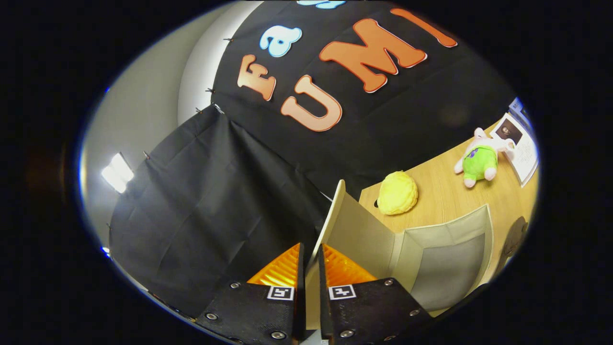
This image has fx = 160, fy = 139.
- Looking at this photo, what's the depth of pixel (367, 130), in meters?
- Its depth is about 0.641 meters.
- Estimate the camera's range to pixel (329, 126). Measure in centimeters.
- 71.2 centimeters or so.
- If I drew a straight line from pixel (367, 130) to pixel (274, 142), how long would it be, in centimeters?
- Close to 58.5 centimeters.
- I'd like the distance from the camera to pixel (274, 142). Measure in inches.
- About 38.2 inches.
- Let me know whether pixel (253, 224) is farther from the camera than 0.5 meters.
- Yep.
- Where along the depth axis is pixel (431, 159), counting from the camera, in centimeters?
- That's 53.4 centimeters.
